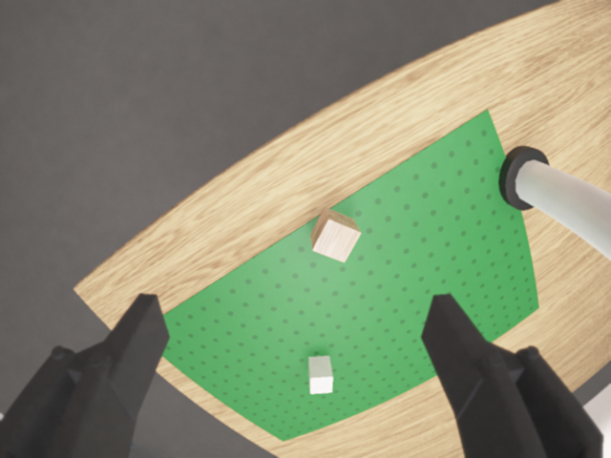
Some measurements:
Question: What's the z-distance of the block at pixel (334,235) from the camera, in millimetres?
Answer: roughly 337 millimetres

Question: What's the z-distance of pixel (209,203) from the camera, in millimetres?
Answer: roughly 359 millimetres

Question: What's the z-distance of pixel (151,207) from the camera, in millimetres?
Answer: roughly 1195 millimetres

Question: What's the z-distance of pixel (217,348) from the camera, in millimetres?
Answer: roughly 449 millimetres

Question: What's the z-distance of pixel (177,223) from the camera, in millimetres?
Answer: roughly 366 millimetres

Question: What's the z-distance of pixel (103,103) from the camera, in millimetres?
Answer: roughly 1003 millimetres

